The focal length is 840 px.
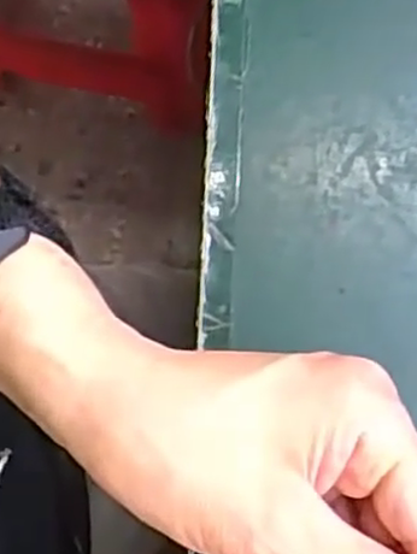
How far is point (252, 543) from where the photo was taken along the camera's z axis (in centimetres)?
21.7

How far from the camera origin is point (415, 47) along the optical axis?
0.339 m

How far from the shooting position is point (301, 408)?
0.738 feet

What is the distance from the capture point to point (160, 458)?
22.3cm

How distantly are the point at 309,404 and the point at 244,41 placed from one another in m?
0.175

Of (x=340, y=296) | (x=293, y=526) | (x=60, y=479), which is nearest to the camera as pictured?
(x=293, y=526)

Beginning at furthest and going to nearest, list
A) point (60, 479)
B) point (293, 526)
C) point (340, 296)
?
1. point (60, 479)
2. point (340, 296)
3. point (293, 526)

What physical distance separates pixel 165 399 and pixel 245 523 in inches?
1.51

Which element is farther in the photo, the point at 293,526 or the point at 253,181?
the point at 253,181

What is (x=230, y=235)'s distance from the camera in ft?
1.062

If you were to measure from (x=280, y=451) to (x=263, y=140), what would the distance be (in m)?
0.149

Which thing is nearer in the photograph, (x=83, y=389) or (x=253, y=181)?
(x=83, y=389)

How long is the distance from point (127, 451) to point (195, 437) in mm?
19

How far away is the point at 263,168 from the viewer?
330 millimetres

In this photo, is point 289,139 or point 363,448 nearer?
point 363,448

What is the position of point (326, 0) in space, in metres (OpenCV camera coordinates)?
(0.049, -0.116, 0.347)

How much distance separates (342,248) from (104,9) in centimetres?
90.9

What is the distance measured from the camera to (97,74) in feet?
3.374

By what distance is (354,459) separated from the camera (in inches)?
8.93

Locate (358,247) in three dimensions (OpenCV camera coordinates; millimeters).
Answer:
(58, -11, 320)

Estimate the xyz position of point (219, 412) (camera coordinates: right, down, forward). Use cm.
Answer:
(0.3, 3.6, 22.2)

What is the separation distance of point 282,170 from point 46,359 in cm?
13.4

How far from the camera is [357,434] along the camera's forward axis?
22.5cm
